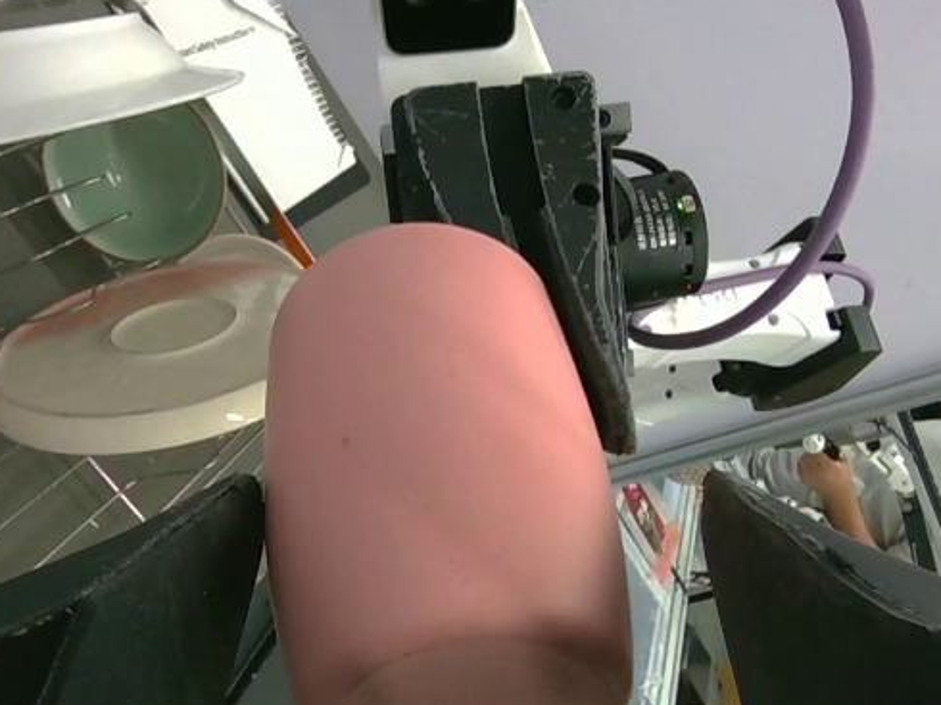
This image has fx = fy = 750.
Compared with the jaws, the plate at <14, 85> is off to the left.
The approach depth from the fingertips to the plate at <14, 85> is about 0.245 meters.
